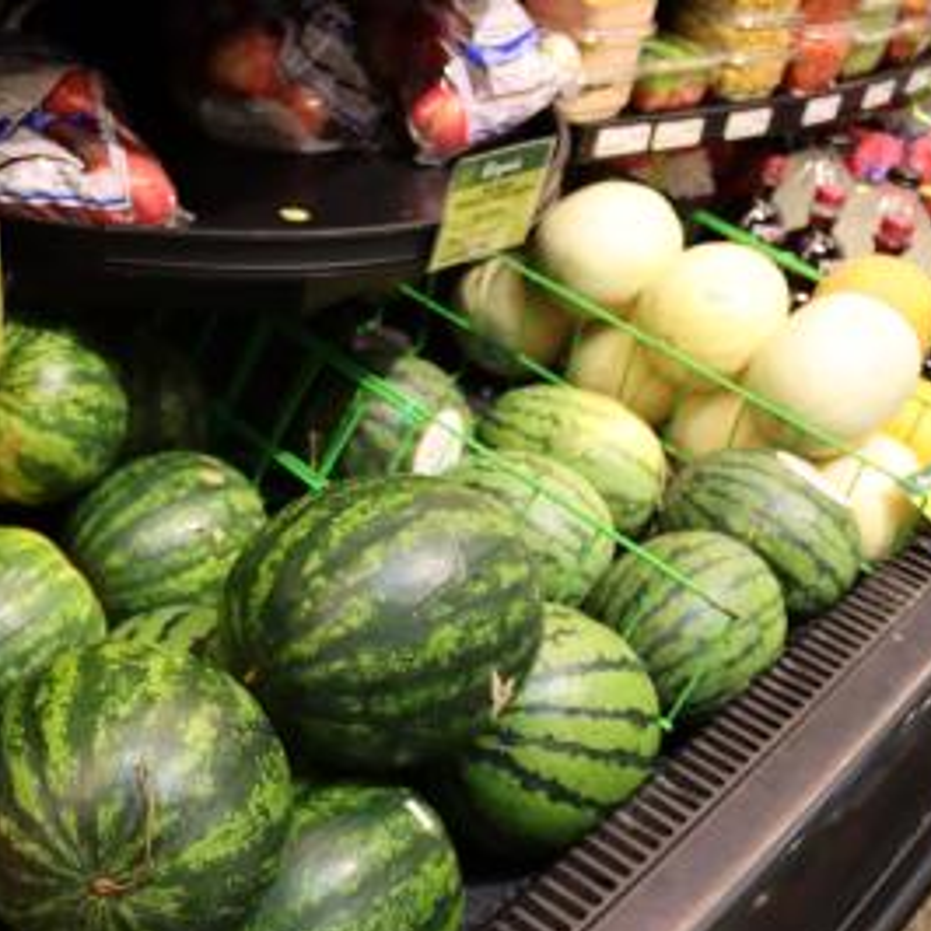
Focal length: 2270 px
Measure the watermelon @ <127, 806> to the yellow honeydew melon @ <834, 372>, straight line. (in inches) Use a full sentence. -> A string stretched from the watermelon @ <127, 806> to the yellow honeydew melon @ <834, 372> would measure 39.5 in.
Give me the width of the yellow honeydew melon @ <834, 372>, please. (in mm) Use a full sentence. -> The yellow honeydew melon @ <834, 372> has a width of 161 mm.
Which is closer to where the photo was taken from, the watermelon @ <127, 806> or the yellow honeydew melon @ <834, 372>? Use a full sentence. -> The nearer to the camera, of the watermelon @ <127, 806> and the yellow honeydew melon @ <834, 372>, is the watermelon.
